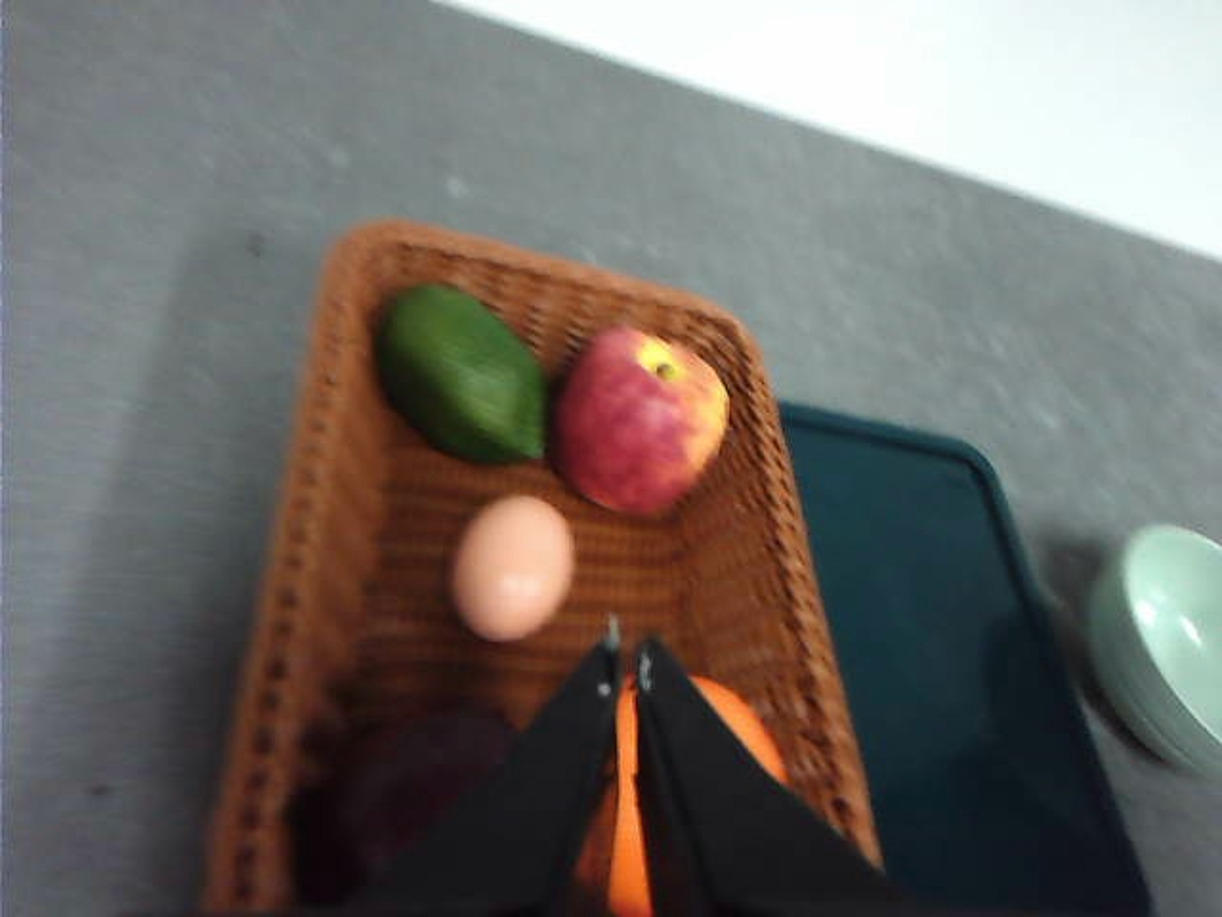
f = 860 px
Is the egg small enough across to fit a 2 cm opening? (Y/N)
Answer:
N
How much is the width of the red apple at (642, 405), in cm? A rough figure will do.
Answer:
7 cm
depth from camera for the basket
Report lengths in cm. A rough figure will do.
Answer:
31 cm, roughly.
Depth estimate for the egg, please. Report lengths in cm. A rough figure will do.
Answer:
It's 31 cm away.
